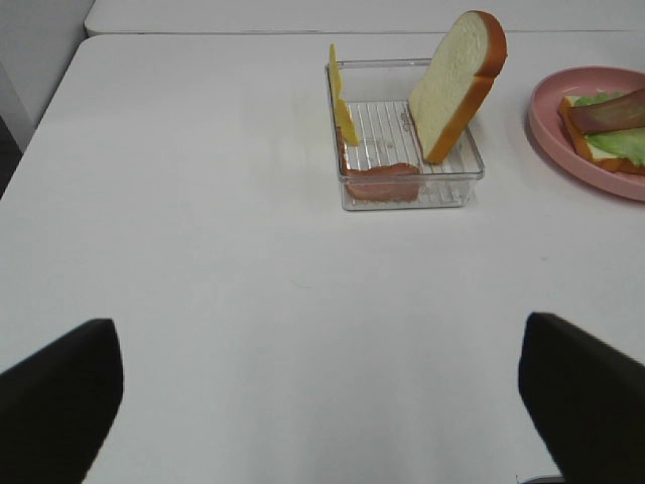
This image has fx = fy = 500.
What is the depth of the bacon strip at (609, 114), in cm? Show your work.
Real size ≈ 3.2 cm
Endpoints: (606, 101), (614, 130)
Size in pixels = √((614 - 606)² + (130 - 101)²) = 30 px
Distance from the camera = focal length · real size / size in pixels = 500 · 3.2 / 30 = 53.3 cm
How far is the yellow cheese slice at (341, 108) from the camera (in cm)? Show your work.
Real size ≈ 9.0 cm
Endpoints: (329, 62), (351, 144)
Size in pixels = √((351 - 329)² + (144 - 62)²) = 85 px
Distance from the camera = focal length · real size / size in pixels = 500 · 9.0 / 85 = 52.9 cm
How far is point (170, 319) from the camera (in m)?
0.40
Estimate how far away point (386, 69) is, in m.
0.57
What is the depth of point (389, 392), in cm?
36.1
